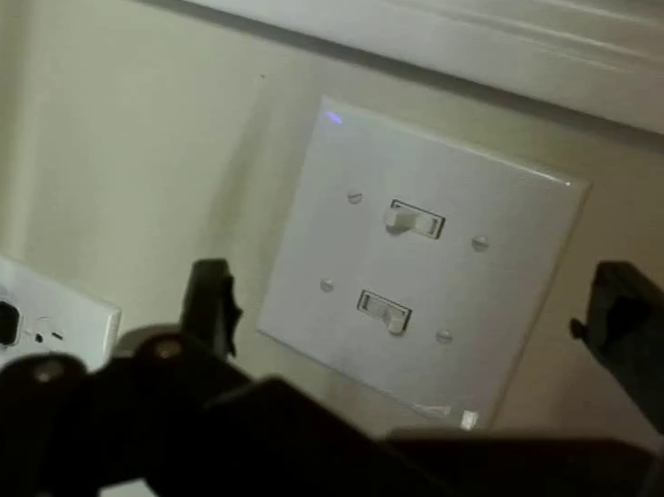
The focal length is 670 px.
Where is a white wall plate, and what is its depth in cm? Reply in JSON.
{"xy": [420, 264], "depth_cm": 30.5}
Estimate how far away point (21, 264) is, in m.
0.418
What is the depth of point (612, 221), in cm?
26.9
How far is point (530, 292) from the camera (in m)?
0.285
